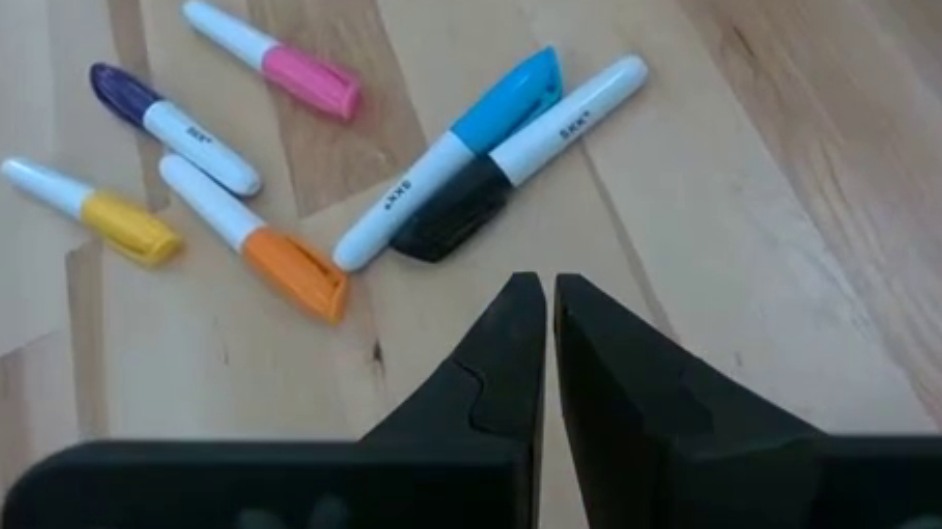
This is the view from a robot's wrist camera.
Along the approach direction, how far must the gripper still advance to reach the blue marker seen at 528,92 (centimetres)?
Around 9.6 centimetres.
